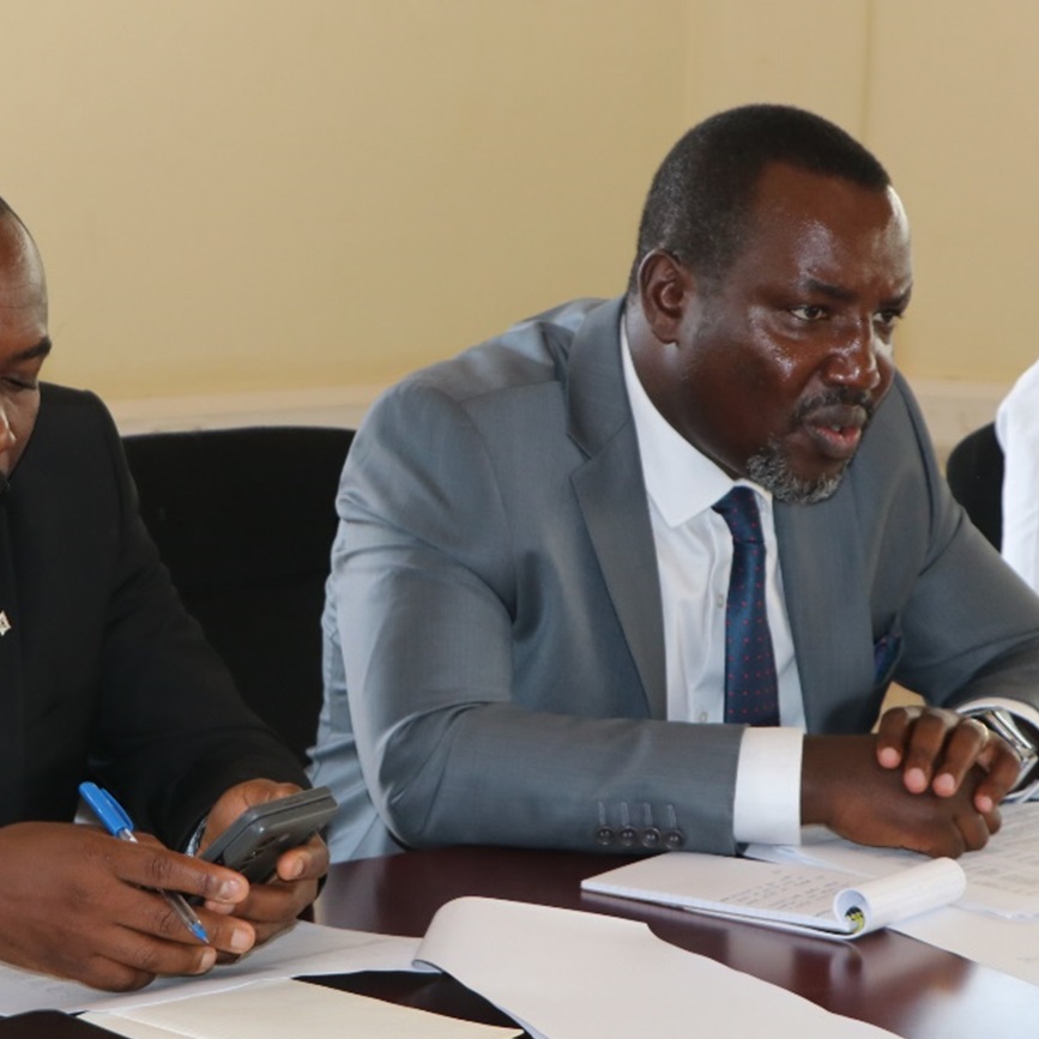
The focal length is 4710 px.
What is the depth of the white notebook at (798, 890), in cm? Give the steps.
Edge pixels: (581, 888), (961, 895)
Actual size ≈ 21.8 cm
Apparent size = √((961 - 581)² + (895 - 888)²) = 380 px
Depth = focal length · actual size / apparent size = 4710 · 21.8 / 380 = 270.2 cm
